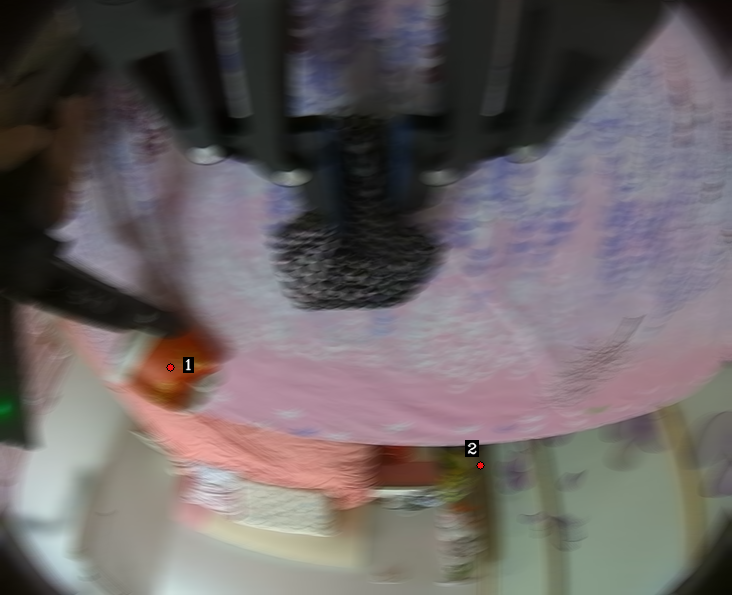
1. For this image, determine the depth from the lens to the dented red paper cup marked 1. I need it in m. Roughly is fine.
~0.17 m.
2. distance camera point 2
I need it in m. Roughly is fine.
~1.69 m.
